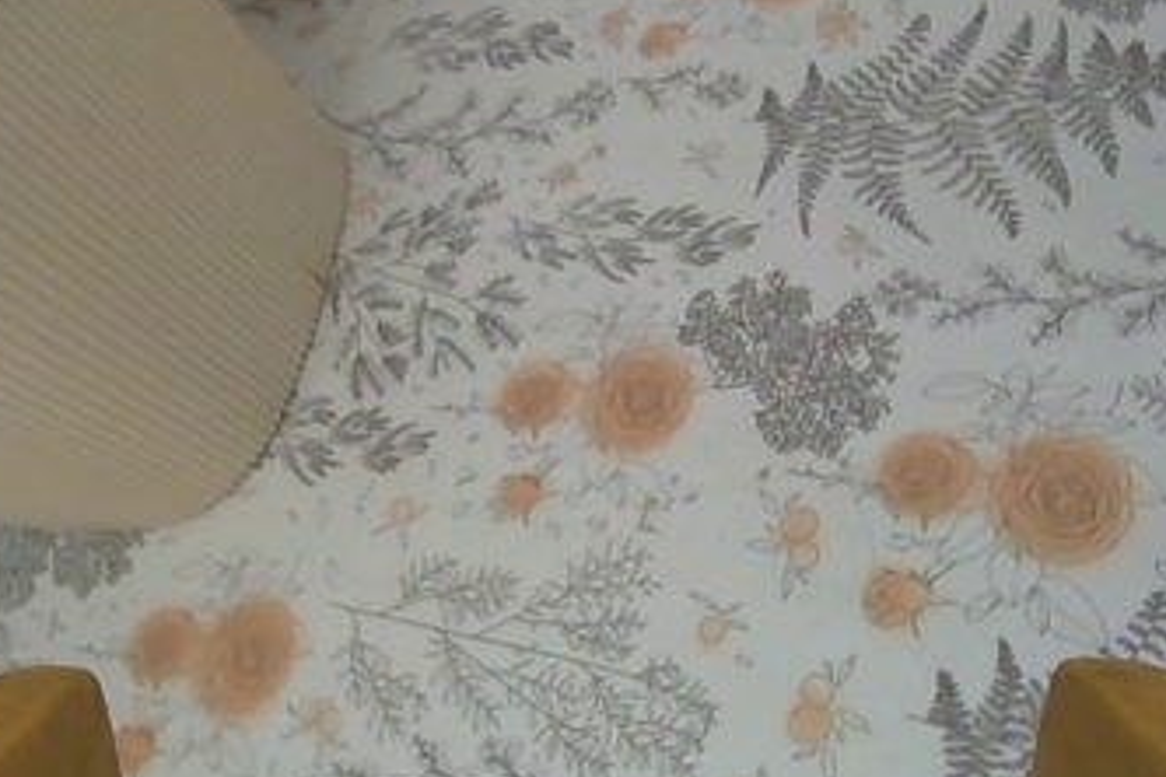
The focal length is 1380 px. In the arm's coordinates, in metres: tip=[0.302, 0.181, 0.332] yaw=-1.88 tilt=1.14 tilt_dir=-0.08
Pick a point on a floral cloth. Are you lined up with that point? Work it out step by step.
Floral cloth: at (996, 201)
Where the gripper would land if lowered straight down: below the picture
Gap right in the picture ≈ 0.008 m
Gap up in the picture ≈ 0.254 m
Picture right, in the arm's axes = (cos(yaw), sin(yaw)) = (cos(-1.88), sin(-1.88)) = (-0.304, -0.953)
Picture up, in the arm's axes = (-sin(yaw), cos(yaw)) = (0.953, -0.304)
Move = gap right × picture right + gap up × picture up = 0.008 × (-0.304, -0.953) + 0.254 × (0.953, -0.304) = (0.240, -0.085) m
New position = tip + move = (0.302, 0.181) + (0.240, -0.085) = (0.542, 0.096) m
Distance to move = √(0.240² + (-0.085)²) = 0.255 m
Lined up (within 0.02 m)? 0.255 ≥ 0.02, so no
